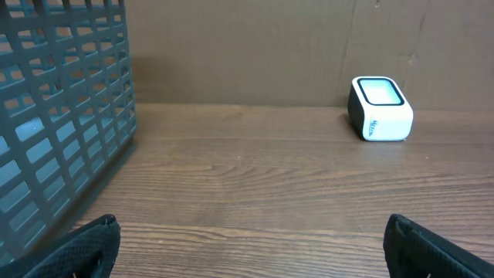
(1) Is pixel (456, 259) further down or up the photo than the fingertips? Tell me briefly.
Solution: In the photo, pixel (456, 259) appears further down.
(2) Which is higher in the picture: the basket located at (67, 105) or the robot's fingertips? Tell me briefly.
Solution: The basket located at (67, 105) is higher in the picture.
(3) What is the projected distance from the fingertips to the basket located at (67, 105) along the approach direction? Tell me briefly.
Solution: The gripper's remaining advance to be level with the basket located at (67, 105) is 17.6 centimetres.
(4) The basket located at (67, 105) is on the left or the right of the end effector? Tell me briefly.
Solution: Relative to the gripper, the basket located at (67, 105) is on the left.
